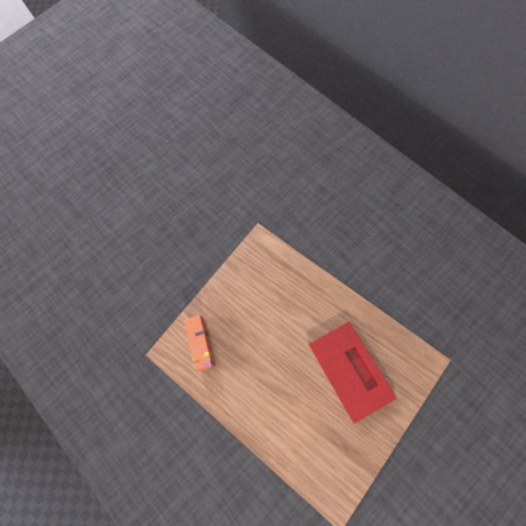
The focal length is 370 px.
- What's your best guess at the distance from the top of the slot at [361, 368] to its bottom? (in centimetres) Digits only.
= 0.8
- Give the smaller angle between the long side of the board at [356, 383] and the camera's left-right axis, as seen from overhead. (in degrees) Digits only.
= 62
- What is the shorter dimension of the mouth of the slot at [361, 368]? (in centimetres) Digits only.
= 1.6
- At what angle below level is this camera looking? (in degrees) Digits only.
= 72
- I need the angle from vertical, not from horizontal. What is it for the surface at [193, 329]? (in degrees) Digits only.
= 90
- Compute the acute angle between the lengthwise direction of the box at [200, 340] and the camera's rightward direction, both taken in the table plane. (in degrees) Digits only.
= 74
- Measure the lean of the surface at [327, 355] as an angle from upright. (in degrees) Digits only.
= 90
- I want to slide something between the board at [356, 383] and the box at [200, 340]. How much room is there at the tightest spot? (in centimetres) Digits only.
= 12.8
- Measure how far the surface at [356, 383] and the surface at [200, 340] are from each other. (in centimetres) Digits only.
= 20.8
